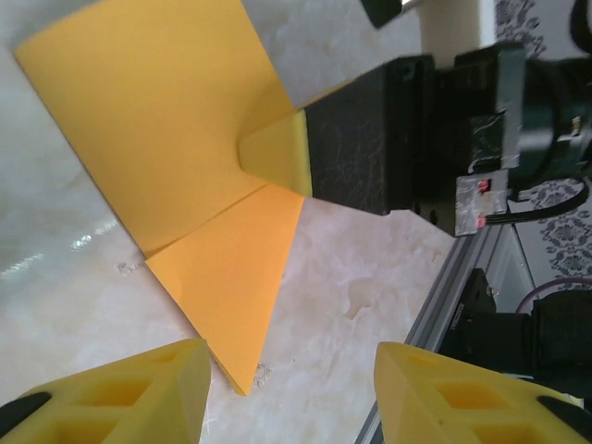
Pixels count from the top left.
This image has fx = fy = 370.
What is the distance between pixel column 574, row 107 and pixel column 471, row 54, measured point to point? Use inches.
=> 2.3 inches or so.
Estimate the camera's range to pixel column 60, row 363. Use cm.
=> It's roughly 14.5 centimetres from the lens.
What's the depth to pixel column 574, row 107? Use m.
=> 0.142 metres from the camera.
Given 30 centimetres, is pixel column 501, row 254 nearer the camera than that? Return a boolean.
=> false
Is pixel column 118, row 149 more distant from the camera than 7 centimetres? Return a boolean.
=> true
